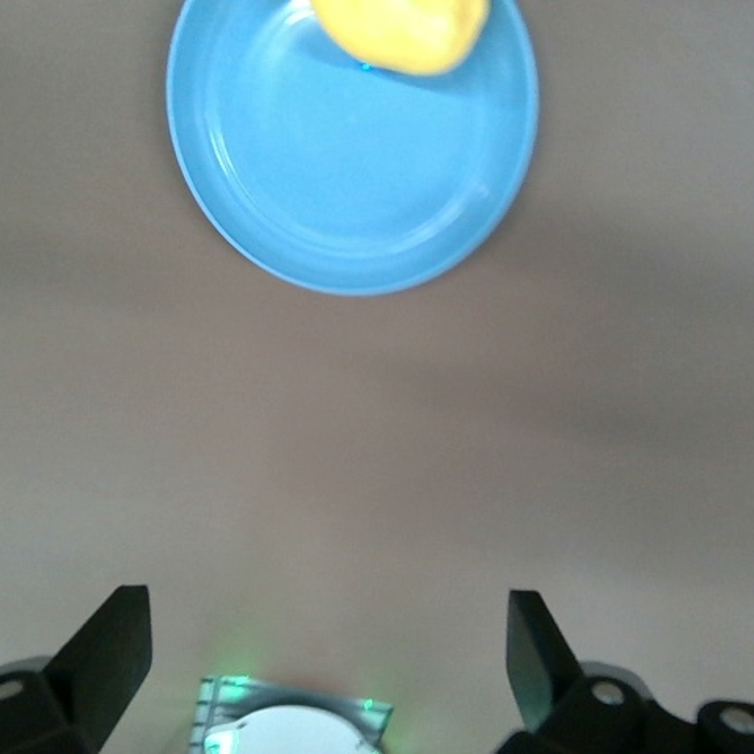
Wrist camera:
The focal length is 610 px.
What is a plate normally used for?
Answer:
Serving or holding food
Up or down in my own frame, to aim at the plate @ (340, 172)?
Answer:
up
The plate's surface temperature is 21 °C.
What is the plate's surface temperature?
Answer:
The plate's surface temperature is 21 °C.
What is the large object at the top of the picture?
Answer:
A blue plate
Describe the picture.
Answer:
A blue plate with a yellow object on it sits on a plain greyish surface, with black gripper fingers and a white object lit by green light at the bottom edge.
